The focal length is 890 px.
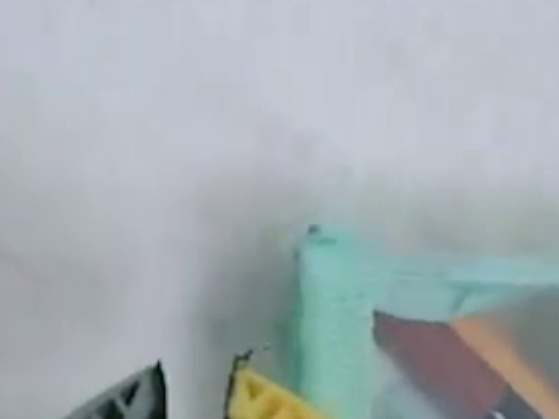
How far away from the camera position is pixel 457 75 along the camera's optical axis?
0.486ft

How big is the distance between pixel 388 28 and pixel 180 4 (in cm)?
3.4

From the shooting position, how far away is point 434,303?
149mm

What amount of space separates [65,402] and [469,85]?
0.08 m

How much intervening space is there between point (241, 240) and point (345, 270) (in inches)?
0.70

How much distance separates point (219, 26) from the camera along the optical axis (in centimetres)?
14.3

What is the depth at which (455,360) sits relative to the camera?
15.0 cm

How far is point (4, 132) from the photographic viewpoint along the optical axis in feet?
0.46

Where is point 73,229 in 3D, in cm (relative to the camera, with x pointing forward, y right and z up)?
(14.2, -3.3, -0.3)

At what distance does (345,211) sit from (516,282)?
0.103 ft

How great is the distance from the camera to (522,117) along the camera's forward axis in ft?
0.49

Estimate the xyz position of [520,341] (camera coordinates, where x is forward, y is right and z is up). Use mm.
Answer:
(152, 41, -22)

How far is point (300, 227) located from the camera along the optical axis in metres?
0.15

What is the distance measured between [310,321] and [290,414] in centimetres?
2.8

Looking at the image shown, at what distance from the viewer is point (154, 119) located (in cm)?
14.3

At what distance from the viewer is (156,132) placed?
0.468ft

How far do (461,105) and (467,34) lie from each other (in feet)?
0.04

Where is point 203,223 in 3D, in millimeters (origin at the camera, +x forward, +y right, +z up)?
(144, -12, -2)
